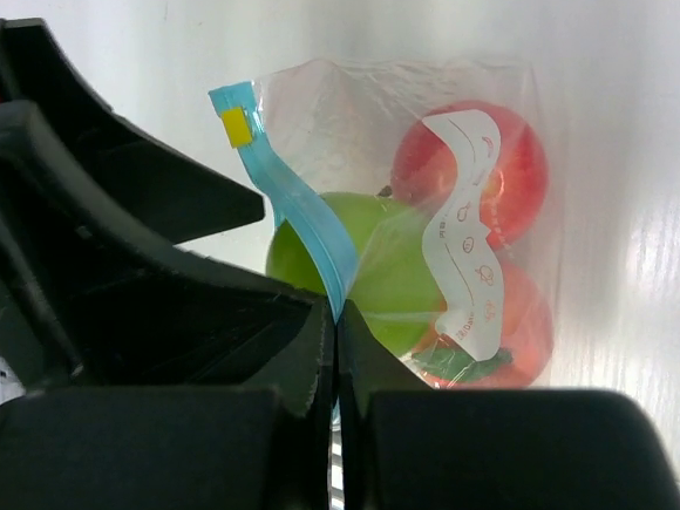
Seen from the camera, the spot at column 81, row 280 lies at a depth of 103 mm.
The range from the camera to the spot at column 239, row 360 is 137 mm.
From where the picture was taken, the spot at column 538, row 19 is about 258 mm away.
Measured from the camera, the spot at column 626, row 34 is 238 mm away.
